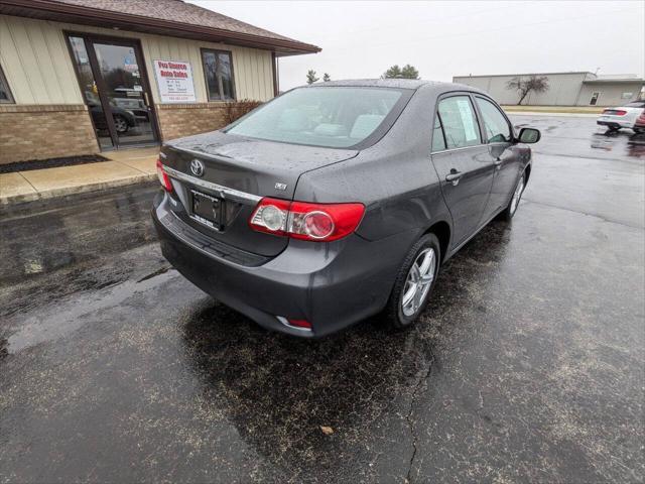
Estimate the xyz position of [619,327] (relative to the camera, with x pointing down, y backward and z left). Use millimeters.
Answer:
(637, -2609, -2219)

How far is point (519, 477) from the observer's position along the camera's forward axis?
61.7 inches

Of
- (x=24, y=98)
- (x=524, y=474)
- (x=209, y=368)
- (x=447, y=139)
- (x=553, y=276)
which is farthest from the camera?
(x=24, y=98)

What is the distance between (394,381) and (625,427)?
1.18 meters

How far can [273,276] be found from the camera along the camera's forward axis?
169 centimetres

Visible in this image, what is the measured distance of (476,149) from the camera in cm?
288

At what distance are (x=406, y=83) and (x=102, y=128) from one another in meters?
9.03

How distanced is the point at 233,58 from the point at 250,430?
11.3m

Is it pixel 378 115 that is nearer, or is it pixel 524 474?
pixel 524 474

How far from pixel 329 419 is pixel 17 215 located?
5384mm

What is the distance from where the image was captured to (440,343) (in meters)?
2.40

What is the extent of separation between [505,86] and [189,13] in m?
62.2

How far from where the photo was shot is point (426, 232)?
2.33m

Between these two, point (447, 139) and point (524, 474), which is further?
point (447, 139)

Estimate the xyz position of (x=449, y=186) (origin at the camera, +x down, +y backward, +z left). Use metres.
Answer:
(-0.39, -2.41, -0.88)

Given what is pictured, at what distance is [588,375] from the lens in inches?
84.5

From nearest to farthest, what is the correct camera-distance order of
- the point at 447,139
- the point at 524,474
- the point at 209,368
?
1. the point at 524,474
2. the point at 209,368
3. the point at 447,139

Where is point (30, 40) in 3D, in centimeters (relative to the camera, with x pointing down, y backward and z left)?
(-413, -718, 600)

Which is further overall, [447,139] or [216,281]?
[447,139]

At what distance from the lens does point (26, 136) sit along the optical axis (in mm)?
7594

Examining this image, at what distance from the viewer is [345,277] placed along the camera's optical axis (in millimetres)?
1734

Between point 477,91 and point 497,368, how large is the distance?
2500 mm

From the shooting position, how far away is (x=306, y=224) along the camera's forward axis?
5.32 feet
